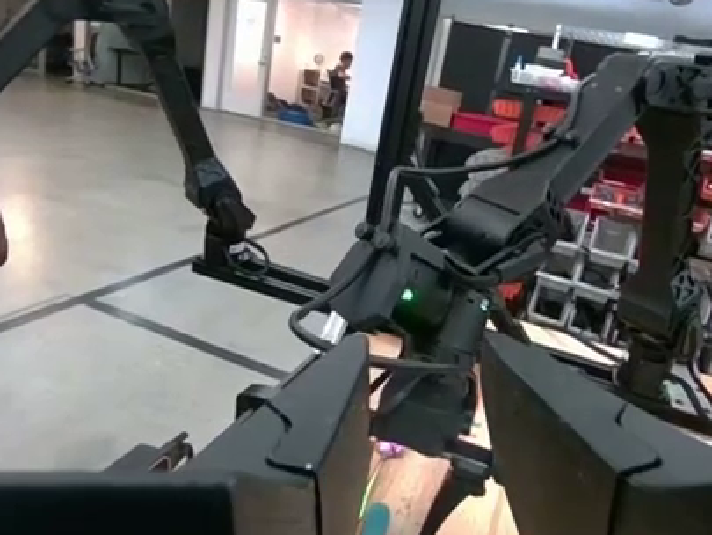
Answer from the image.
In terms of depth, which comes first from the camera: the point at (287, 60) or the point at (428, 405)? Answer in a sentence.
Answer: Between the point at (428, 405) and the point at (287, 60), the nearer to the camera turns out to be the point at (428, 405).
In terms of depth, which comes first from the camera: the point at (116, 335) or the point at (491, 271)? Answer in a sentence.
Answer: Between the point at (491, 271) and the point at (116, 335), the nearer to the camera turns out to be the point at (491, 271).
In terms of depth, which comes first from the camera: the point at (217, 212) or the point at (433, 396)? Answer in a sentence.
Answer: Between the point at (433, 396) and the point at (217, 212), the nearer to the camera turns out to be the point at (433, 396).
